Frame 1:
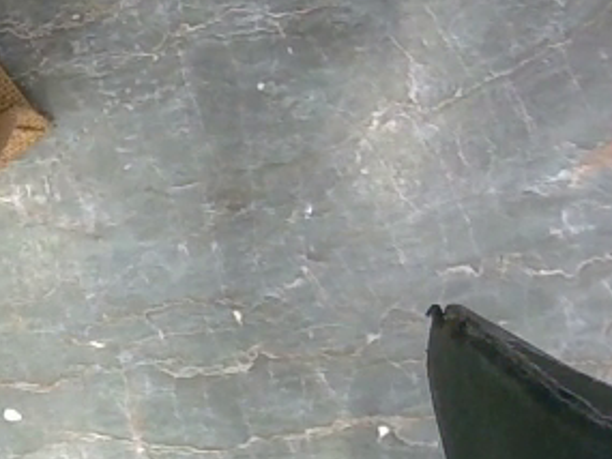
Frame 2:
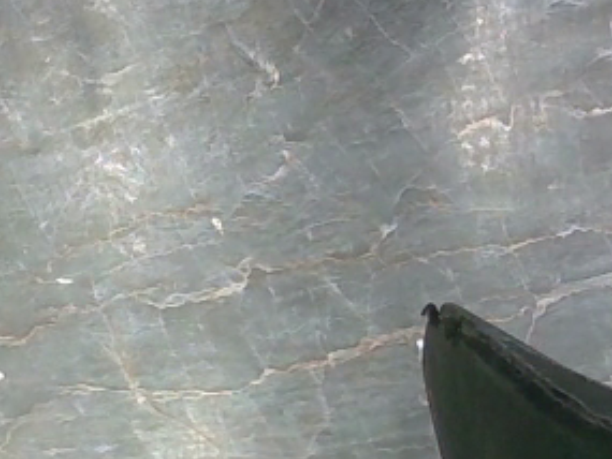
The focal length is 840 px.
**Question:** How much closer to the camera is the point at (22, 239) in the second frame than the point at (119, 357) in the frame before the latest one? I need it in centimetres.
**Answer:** 6.1 cm

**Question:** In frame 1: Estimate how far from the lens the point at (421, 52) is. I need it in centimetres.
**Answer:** About 29.0 cm

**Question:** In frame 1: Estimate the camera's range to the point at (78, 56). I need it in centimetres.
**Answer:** About 28.7 cm

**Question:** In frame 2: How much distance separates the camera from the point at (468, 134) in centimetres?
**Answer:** About 25.0 cm

